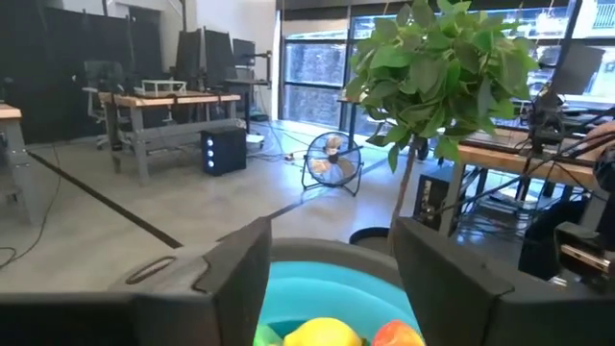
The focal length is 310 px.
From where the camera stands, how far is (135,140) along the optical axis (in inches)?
115.55

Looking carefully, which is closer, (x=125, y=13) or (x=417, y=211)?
(x=417, y=211)

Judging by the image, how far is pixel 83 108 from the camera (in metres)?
3.829

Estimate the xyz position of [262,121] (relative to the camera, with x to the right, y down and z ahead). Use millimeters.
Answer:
(-807, -942, 5396)

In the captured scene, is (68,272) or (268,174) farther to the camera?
(268,174)

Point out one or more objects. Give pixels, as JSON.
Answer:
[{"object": "yellow fruit", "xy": [315, 333]}]

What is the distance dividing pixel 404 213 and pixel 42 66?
418.0cm

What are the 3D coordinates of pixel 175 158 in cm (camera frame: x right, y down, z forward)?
(-159.3, -21.3, 369.0)

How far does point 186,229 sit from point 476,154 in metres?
1.984

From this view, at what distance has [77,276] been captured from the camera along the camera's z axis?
5.821 ft

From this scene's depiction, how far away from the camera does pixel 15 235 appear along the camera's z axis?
2.112 meters

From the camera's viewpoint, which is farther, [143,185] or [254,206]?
[143,185]

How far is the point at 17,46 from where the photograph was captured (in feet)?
10.769

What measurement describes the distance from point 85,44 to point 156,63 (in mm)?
776

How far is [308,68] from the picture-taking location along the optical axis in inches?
201.53

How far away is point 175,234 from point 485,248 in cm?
214.0

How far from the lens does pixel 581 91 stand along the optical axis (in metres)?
2.320

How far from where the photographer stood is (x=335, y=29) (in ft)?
15.528
